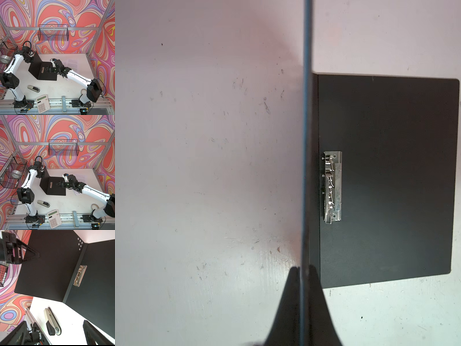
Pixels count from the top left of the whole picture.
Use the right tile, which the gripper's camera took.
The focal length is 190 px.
### The metal clip at (x=333, y=186) is to the right of the end effector, true? Return a boolean.
true

### please estimate depth for the metal clip at (x=333, y=186)
[centimetres] Roughly is fine.
roughly 30 cm

